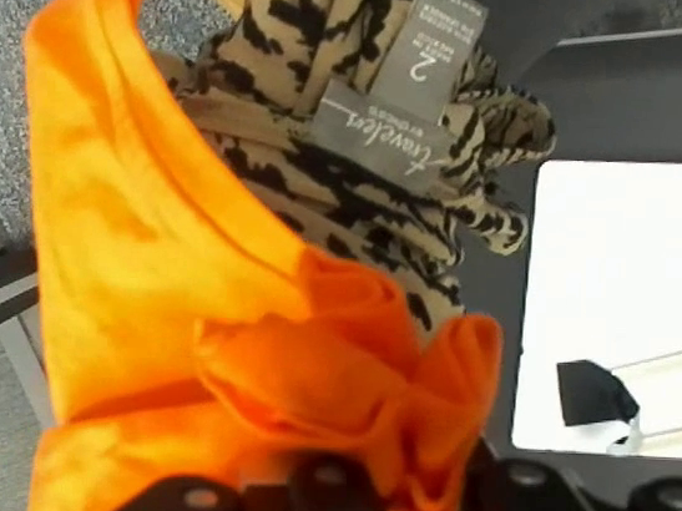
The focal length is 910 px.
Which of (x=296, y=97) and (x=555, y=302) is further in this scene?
(x=555, y=302)

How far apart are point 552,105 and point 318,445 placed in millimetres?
543

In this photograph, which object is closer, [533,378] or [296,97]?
[296,97]

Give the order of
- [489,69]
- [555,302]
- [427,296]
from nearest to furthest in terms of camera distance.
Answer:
[427,296]
[489,69]
[555,302]

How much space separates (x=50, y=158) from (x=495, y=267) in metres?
0.533

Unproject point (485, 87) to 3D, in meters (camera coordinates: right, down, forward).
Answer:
(0.049, -0.058, 0.336)

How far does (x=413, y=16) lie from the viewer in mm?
230

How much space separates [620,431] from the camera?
66.2 cm

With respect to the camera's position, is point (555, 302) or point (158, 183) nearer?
point (158, 183)

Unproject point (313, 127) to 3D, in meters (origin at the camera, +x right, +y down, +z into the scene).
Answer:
(-0.007, -0.030, 0.217)

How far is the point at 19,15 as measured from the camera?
1.382 metres

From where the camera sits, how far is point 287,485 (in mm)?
128

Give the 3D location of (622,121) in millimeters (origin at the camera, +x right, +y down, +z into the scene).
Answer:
(184, -88, 648)

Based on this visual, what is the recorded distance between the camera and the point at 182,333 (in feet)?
0.507

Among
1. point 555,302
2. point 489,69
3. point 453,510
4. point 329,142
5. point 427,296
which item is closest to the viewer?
point 453,510

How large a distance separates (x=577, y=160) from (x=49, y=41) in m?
0.536

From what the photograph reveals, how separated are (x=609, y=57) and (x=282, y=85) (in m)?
0.468

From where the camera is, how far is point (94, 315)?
0.159m

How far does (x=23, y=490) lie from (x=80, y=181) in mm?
1472

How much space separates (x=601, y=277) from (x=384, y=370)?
548 mm

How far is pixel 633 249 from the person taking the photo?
662mm

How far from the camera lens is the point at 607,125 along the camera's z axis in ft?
2.125

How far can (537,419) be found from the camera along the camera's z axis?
2.238 feet
